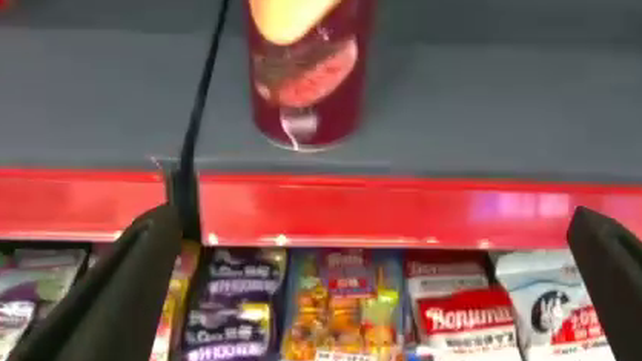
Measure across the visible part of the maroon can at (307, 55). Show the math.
True size ≈ 5.8 cm
Endpoints: (249, 55), (366, 55)
Size in the image = 366 - 249 = 117 px
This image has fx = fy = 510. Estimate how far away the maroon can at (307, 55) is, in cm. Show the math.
Depth = focal length × true size / size in the image = 510 × 5.8 / 117 = 25.3 cm
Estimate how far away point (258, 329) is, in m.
0.640
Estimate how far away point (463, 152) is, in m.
0.288
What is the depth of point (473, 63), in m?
0.352
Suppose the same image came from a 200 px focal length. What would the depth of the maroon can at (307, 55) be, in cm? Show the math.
Depth = focal length × true size / size in the image = 200 × 5.8 / 117 = 9.9 cm
